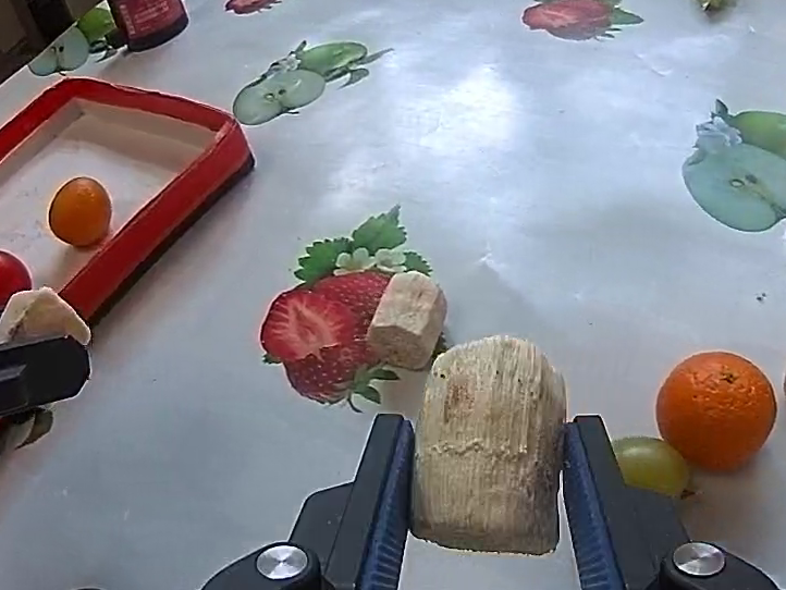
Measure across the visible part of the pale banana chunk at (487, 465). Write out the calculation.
Real size ≈ 3.9 cm
Endpoints: (483, 550), (494, 337)
Apparent size = sqrt((494 - 483)^2 + (550 - 337)^2) = 213 px
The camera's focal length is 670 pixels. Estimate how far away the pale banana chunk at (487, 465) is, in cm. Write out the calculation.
Depth = focal length * real size / apparent size = 670 * 3.9 / 213 = 12.3 cm
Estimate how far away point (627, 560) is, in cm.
7.7
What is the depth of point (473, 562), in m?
0.183
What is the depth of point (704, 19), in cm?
38.3
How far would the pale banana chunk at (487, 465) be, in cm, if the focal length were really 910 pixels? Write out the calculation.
Depth = focal length * real size / apparent size = 910 * 3.9 / 213 = 16.7 cm
